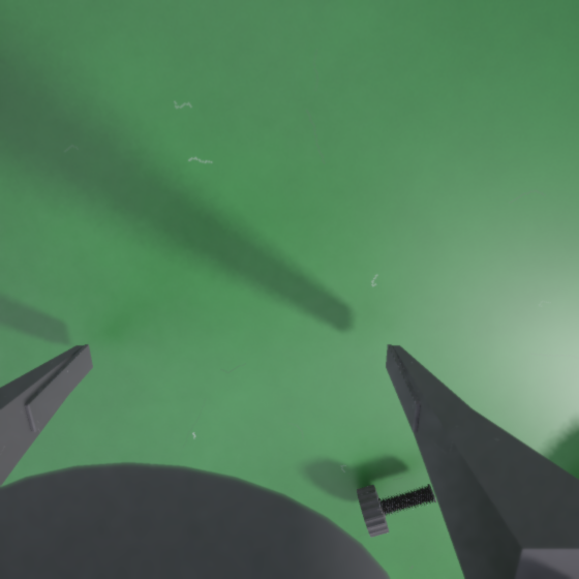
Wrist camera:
**Question:** The bolt at (381, 509) further away than the spot at (523, 129)?
(A) No
(B) Yes
**Answer:** B

**Question:** 20 centimeters: is the spot at (444, 327) farther than that from the camera?
(A) No
(B) Yes
**Answer:** A

**Question:** What's the range from the camera to the spot at (512, 241)?
(A) 9.8 centimeters
(B) 14.7 centimeters
**Answer:** B

